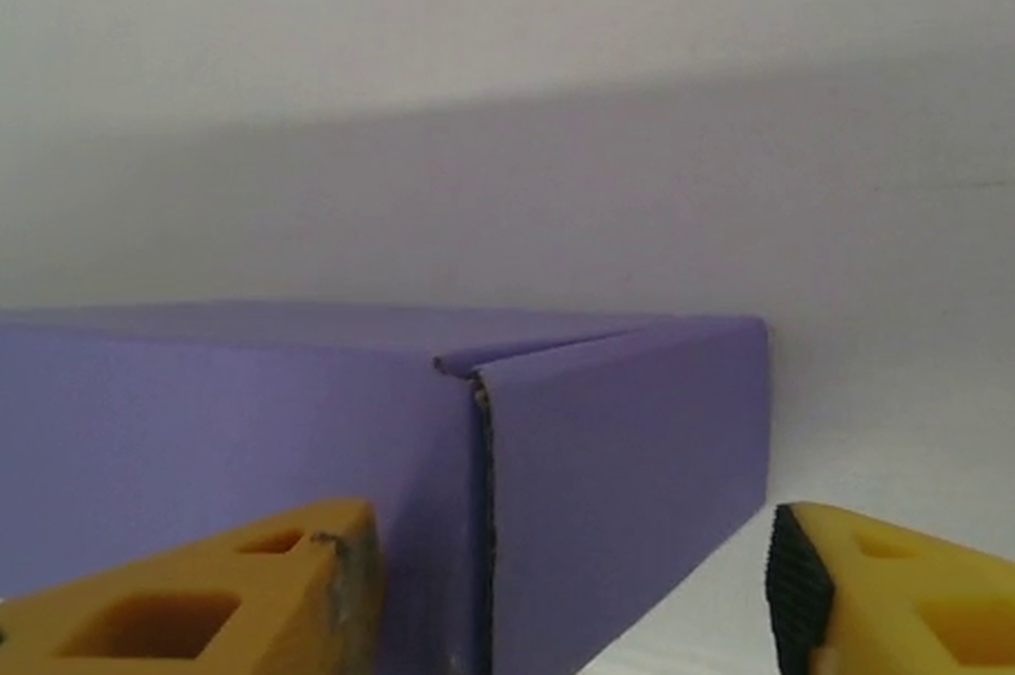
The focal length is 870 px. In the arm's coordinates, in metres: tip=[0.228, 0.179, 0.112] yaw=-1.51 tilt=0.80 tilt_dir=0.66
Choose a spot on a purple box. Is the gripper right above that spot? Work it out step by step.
Purple box: pixel (552, 464)
Where the gripper would land: (822, 470)
Error right in the picture ≈ -0.006 m
Error up in the picture ≈ 0.008 m
Picture right, in the arm's axes = (cos(yaw), sin(yaw)) = (cos(-1.51), sin(-1.51)) = (0.061, -0.998)
Picture up, in the arm's axes = (-sin(yaw), cos(yaw)) = (0.998, 0.061)
Move = error right * picture right + error up * picture up = -0.006 * (0.061, -0.998) + 0.008 * (0.998, 0.061) = (0.008, 0.006) m
Goal = tip + move = (0.228, 0.179) + (0.008, 0.006) = (0.236, 0.185) m
Length of the move = sqrt(0.008^2 + 0.006^2) = 0.010 m
Lined up (within 0.02 m)? 0.010 < 0.02, so yes
